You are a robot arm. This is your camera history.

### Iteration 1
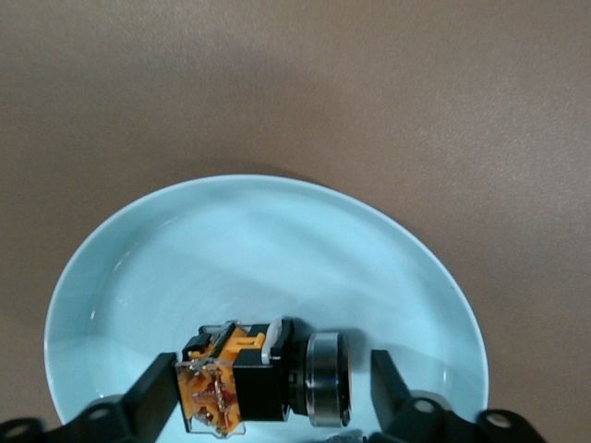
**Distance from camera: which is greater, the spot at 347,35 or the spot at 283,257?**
The spot at 283,257.

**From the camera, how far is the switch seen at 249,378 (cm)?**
~13.2cm.


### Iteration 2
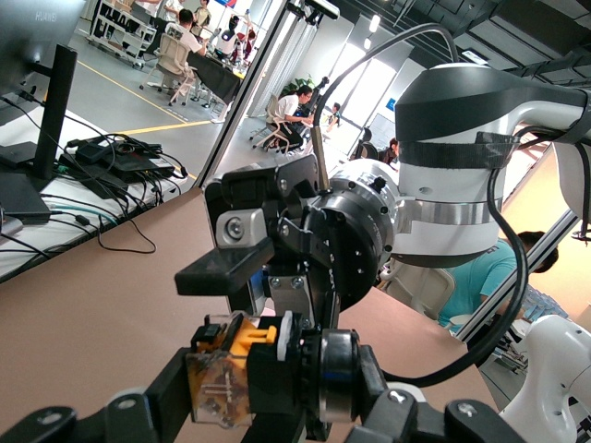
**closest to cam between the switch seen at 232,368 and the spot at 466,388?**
The switch seen at 232,368.

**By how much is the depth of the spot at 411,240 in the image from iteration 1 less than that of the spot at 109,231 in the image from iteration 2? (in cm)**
74.6cm.

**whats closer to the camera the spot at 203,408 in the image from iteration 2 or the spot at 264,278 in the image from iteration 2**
The spot at 203,408 in the image from iteration 2.

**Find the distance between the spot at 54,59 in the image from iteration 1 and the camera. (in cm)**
~13.5cm.

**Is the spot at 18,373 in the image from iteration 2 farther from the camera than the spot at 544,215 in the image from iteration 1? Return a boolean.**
True

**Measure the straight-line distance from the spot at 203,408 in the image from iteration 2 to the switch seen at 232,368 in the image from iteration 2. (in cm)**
~2.0cm.

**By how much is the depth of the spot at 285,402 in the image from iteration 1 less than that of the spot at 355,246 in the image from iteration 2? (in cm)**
13.1cm.

